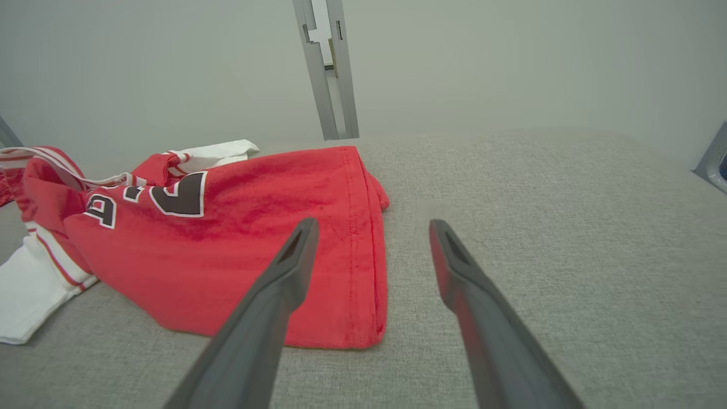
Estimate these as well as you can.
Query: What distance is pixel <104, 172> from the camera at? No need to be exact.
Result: 42 cm
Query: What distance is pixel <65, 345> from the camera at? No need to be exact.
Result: 18 cm
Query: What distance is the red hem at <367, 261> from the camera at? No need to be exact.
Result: 21 cm
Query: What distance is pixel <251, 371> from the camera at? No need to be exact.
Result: 6 cm
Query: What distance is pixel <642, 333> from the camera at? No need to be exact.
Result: 15 cm
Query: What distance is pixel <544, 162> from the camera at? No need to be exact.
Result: 30 cm
